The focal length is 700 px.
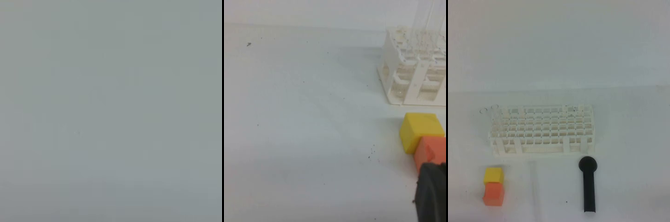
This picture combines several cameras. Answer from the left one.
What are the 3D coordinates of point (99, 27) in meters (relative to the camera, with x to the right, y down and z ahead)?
(-0.007, -0.050, 0.415)

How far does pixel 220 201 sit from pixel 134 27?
0.458 feet

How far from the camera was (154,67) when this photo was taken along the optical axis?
15.29 inches

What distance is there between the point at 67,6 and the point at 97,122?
0.107 metres

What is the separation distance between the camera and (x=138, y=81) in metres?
0.379

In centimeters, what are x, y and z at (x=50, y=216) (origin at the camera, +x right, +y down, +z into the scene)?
(-2.6, 4.6, 30.7)

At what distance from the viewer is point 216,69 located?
389 mm

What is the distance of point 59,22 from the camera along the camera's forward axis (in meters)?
0.418

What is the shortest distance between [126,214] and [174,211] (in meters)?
0.021

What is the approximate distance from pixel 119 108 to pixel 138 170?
1.76 inches

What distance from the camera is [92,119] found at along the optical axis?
1.163 ft

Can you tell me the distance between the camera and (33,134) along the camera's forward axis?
34.5cm

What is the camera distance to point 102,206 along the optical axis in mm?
313

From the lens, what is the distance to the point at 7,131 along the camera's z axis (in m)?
0.346

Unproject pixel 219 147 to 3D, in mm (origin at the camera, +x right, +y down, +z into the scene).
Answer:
(53, 18, 343)

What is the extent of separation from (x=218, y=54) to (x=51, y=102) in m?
0.103

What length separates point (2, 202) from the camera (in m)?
0.312

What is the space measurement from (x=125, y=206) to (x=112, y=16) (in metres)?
0.150
